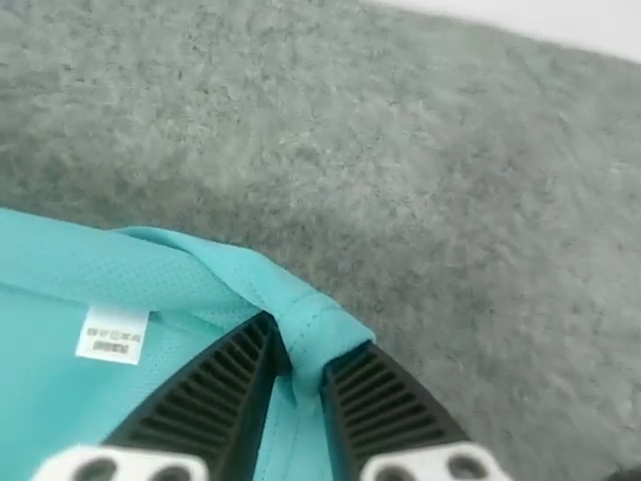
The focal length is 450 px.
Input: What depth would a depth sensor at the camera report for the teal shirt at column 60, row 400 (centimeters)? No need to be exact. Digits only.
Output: 14
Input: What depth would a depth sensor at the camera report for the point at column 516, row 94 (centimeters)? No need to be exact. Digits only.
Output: 24
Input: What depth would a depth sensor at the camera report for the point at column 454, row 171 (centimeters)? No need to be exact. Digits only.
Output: 22
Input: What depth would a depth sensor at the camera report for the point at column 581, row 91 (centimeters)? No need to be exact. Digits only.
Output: 25
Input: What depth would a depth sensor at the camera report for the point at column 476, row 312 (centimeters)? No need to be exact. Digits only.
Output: 20
